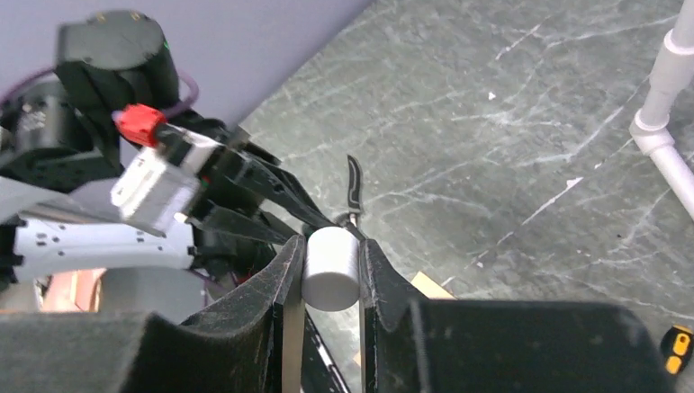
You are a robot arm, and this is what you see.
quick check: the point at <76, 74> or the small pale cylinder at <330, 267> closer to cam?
The small pale cylinder at <330, 267>
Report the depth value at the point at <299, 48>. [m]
Roughly 0.776 m
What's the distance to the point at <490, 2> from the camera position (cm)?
Roughly 64.8 cm
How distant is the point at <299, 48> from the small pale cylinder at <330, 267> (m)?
Roughly 0.733 m
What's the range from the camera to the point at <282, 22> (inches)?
Roughly 28.3 in
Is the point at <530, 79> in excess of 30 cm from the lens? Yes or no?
Yes
